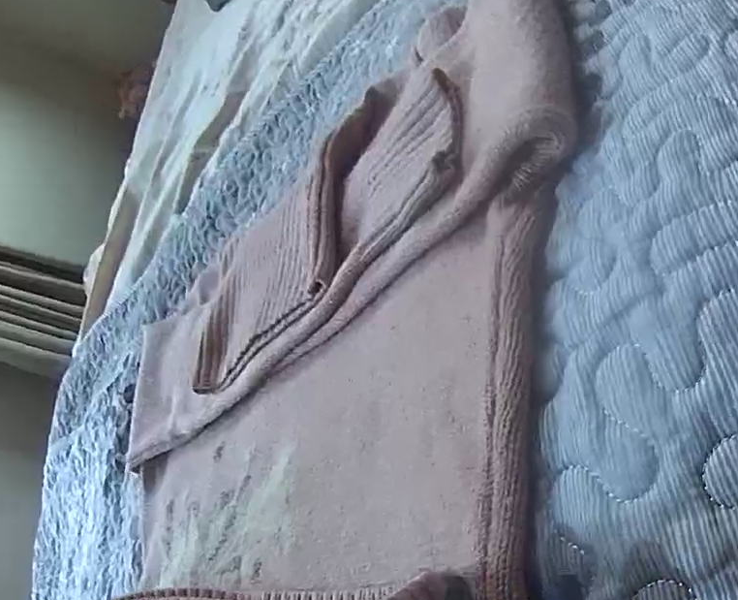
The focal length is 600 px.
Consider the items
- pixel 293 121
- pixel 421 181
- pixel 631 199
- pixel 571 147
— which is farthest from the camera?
pixel 293 121

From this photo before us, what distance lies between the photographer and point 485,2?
28.8 cm

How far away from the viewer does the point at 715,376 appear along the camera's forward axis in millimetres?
129

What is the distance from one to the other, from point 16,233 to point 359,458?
1.704m

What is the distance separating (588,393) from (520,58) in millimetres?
159

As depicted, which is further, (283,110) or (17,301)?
(17,301)

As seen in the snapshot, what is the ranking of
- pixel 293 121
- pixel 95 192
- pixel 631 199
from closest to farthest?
pixel 631 199
pixel 293 121
pixel 95 192

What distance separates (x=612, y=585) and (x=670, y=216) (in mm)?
108

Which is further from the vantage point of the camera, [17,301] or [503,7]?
[17,301]

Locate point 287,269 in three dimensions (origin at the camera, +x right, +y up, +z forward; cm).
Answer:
(-5.4, 2.1, 38.9)

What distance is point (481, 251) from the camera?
0.747 feet

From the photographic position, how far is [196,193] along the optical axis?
718 millimetres

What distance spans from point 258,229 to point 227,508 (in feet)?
0.722

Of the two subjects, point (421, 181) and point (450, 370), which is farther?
point (421, 181)

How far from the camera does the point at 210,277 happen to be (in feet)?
1.869

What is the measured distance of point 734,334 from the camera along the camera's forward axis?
5.08 inches

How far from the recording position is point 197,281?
59.5 cm

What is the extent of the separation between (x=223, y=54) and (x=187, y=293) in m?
0.515

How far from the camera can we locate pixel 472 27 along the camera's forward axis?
0.984 ft

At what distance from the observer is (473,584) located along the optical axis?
160 mm

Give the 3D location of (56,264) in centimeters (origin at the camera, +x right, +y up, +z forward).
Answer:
(-92.1, 15.4, 158.6)

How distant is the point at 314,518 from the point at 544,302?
0.514 feet

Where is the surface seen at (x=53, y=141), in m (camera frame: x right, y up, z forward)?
(-1.093, 0.593, 1.799)
